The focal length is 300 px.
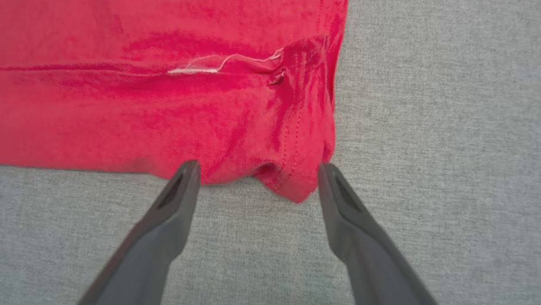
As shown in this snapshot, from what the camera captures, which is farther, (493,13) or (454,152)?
(493,13)

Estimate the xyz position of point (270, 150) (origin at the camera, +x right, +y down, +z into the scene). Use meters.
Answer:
(0.000, -0.001, 0.135)

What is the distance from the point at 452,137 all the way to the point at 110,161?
0.182 metres

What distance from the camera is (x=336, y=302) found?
0.146 metres

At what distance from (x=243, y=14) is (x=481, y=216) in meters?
0.165

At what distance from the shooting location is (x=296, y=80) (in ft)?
0.478

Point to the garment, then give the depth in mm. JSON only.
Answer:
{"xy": [104, 17], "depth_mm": 174}

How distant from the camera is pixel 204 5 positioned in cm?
17.1

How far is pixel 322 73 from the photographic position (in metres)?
0.146

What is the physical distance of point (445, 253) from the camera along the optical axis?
0.149 metres

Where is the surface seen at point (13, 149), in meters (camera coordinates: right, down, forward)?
(-0.150, -0.001, 0.157)

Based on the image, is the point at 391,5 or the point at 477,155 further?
the point at 391,5

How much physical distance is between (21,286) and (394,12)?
265 millimetres

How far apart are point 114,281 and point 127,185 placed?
0.108 metres

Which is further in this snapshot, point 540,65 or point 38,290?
point 540,65

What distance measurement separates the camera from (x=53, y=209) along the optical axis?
0.154 metres

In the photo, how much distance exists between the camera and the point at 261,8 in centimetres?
16.8

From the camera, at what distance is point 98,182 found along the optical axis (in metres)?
0.156
